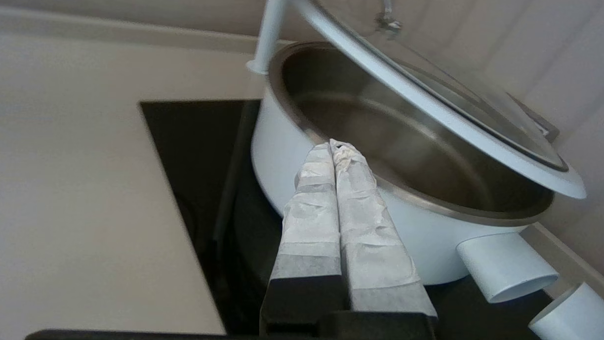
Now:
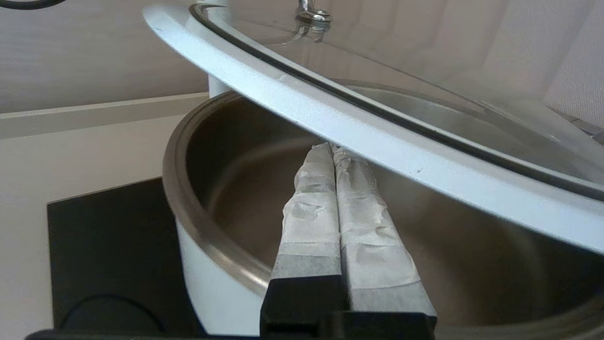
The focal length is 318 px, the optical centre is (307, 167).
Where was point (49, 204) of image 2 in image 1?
[142, 103]
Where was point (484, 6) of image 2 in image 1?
[500, 19]
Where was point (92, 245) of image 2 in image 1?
[187, 139]
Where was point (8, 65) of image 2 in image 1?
out of view
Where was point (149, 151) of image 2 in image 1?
[212, 79]
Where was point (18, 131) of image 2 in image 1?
[102, 39]
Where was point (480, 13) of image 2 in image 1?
[496, 24]
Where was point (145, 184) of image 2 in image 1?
[215, 104]
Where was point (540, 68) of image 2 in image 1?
[527, 77]
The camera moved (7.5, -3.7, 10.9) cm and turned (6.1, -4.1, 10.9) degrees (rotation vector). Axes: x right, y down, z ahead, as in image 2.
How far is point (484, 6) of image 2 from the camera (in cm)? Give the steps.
In image 1: (500, 19)
Lens distortion: small
Without the rotation = (500, 19) rotated by (-6.1, 4.1, -10.9) degrees = (493, 18)
Parallax in y = 18 − 6 = 12 px
Pixels from centre = 18 − 167 = -149 px
Depth = (focal length × move down − pixels from centre × move ahead) ÷ parallax = (318 × (-3.7) − (-149) × 10.9) ÷ 12 = (-1176.6 − (-1624.1)) ÷ 12 = 447.5 ÷ 12 = 37.3 cm
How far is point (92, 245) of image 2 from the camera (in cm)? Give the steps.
In image 1: (187, 139)
Lens distortion: small
Without the rotation = (187, 139) rotated by (-6.1, 4.1, -10.9) degrees = (212, 193)
Parallax in x = 212 − 92 = 120 px
Pixels from centre = 212 − 307 = -95 px
Depth = (focal length × move right − pixels from centre × move ahead) ÷ parallax = (318 × 7.5 − (-95) × 10.9) ÷ 120 = (2385 − (-1035.5)) ÷ 120 = 3420.5 ÷ 120 = 28.5 cm
